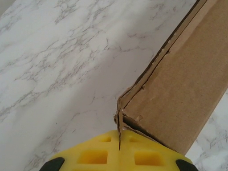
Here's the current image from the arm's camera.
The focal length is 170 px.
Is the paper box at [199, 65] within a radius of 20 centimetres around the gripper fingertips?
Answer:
yes
